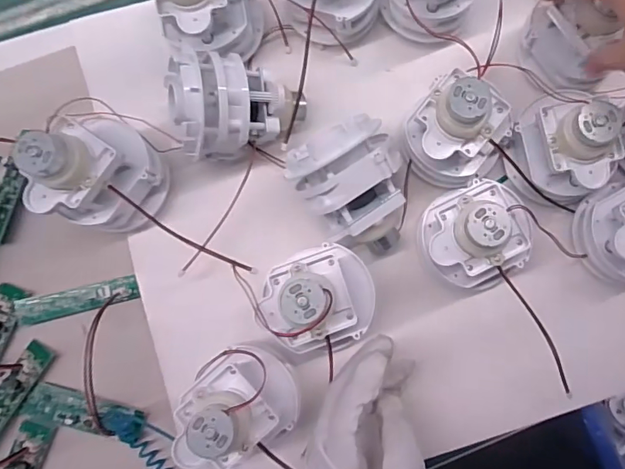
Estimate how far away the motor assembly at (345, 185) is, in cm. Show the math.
Edges: (319, 130), (396, 244)
Physical size ≈ 8.6 cm
Size in the image = √((396 − 319)² + (244 − 130)²) = 138 px
Focal length ≈ 460 px
Depth = focal length × physical size / size in the image = 460 × 8.6 / 138 = 28.7 cm
